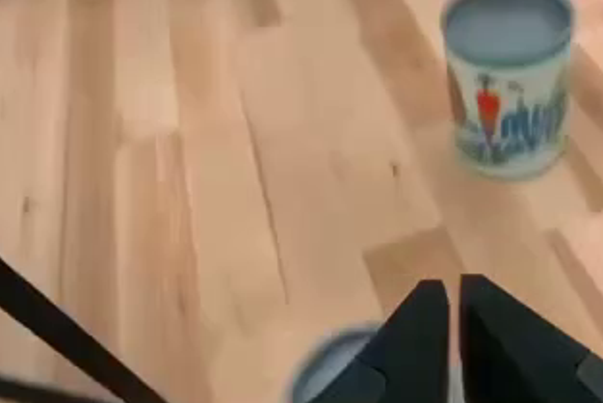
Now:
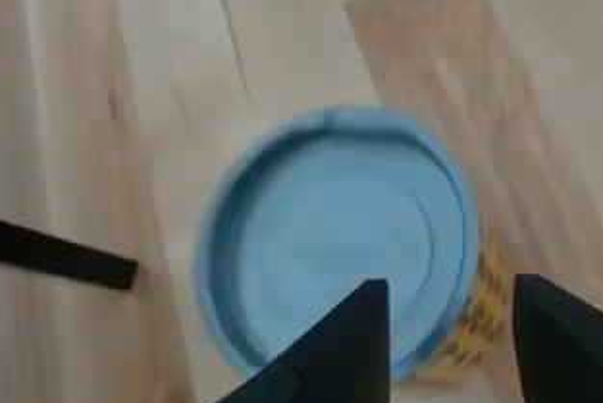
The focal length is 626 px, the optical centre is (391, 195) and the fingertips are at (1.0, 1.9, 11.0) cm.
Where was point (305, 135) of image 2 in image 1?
[342, 340]
